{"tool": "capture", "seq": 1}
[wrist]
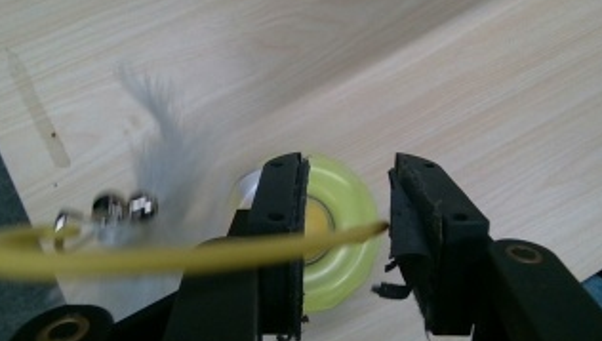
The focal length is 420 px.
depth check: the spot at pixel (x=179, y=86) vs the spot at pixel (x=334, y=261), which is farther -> the spot at pixel (x=179, y=86)
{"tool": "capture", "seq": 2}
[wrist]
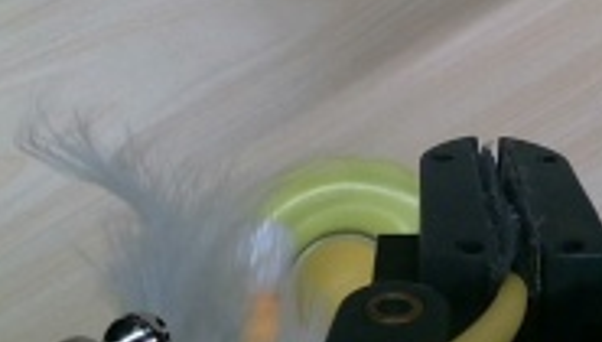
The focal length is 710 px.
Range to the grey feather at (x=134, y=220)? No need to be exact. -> 11 inches
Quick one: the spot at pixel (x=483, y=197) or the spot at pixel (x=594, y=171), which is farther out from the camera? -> the spot at pixel (x=594, y=171)
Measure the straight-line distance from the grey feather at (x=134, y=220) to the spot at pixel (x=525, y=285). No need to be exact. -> 9 inches
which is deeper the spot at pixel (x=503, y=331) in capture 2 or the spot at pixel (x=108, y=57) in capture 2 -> the spot at pixel (x=108, y=57) in capture 2
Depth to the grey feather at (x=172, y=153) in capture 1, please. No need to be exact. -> 11 inches
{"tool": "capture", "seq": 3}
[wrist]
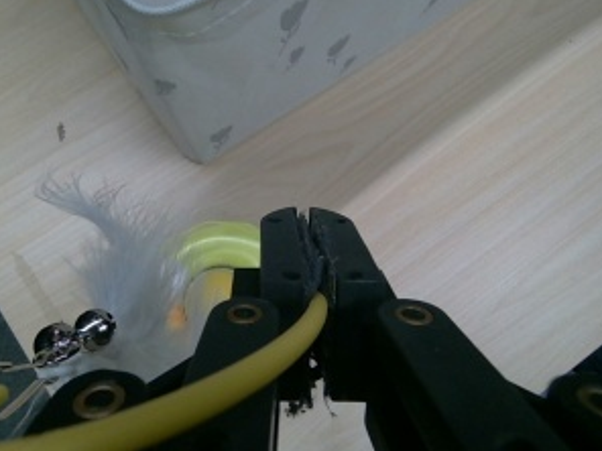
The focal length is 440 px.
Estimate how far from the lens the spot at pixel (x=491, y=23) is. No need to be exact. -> 15 inches
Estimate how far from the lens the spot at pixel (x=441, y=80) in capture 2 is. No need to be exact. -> 11 inches
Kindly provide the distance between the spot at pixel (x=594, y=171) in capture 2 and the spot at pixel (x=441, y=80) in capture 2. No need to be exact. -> 3 inches
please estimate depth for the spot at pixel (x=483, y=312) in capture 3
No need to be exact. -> 14 inches
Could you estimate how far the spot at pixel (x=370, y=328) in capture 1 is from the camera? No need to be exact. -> 10 inches
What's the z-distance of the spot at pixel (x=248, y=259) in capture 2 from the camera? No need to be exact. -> 11 inches
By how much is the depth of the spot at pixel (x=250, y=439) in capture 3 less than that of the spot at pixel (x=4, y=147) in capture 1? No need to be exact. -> 9 inches
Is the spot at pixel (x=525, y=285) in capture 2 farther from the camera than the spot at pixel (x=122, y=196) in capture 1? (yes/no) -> no
